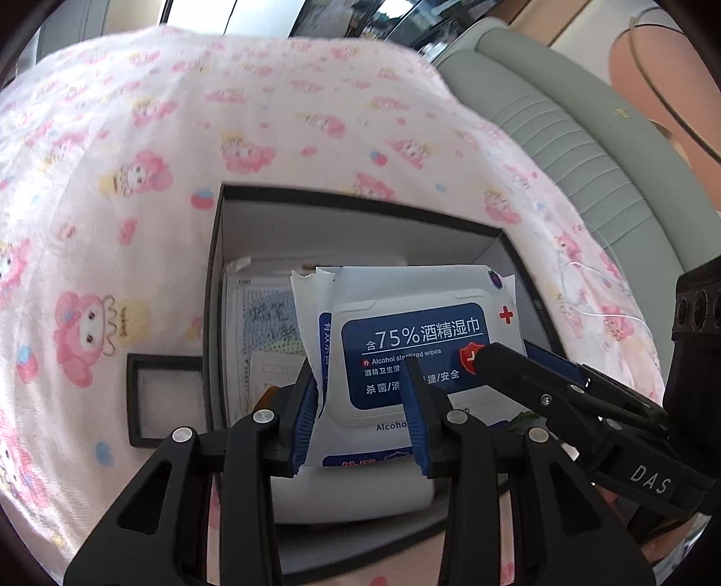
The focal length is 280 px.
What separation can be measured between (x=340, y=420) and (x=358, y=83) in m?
0.777

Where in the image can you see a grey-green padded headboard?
[585, 148]

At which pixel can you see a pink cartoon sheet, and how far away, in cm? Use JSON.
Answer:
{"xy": [135, 180], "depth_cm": 21.8}

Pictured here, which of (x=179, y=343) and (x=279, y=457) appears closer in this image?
(x=279, y=457)

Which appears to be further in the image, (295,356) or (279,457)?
(295,356)

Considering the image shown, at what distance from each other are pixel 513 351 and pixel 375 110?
58.4 cm

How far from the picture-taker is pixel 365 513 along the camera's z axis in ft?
0.357

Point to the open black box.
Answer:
[216,270]

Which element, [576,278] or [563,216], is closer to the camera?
[576,278]

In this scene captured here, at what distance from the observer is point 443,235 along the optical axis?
26.7 centimetres

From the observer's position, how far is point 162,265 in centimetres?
20.1

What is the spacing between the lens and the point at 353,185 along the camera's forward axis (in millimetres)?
367

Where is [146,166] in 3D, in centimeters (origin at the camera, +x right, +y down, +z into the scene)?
(-25.6, -15.3, 23.2)

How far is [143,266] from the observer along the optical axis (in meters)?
0.191

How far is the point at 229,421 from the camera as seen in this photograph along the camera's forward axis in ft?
0.486

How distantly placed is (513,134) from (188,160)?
81.0 cm

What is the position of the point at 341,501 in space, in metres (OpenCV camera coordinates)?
(-0.009, 0.104, 0.109)

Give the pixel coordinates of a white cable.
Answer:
(604,314)

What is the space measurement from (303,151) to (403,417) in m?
0.378

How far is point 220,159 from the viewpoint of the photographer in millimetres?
292

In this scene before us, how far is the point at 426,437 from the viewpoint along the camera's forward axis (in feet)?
0.231
